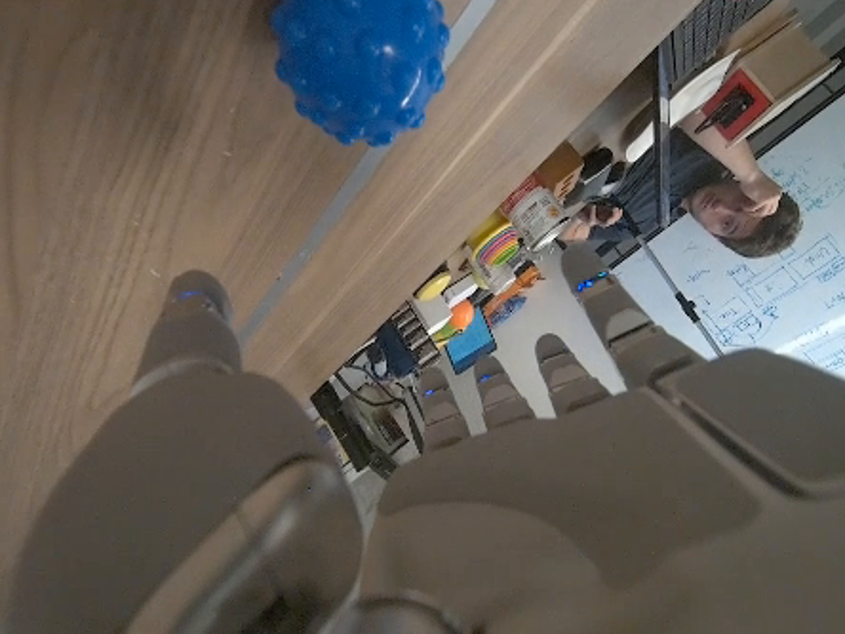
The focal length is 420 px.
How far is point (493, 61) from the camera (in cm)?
26.1
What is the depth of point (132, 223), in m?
0.196
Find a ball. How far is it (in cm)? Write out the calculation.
Location: (358, 42)
Opposite edges: (276, 47), (446, 47)
Size in the image = 446 - 276 = 170 px
Real size: about 5.6 cm
Depth = focal length * real size / size in the image = 420 * 5.6 / 170 = 13.8 cm
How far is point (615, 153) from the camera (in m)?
0.826
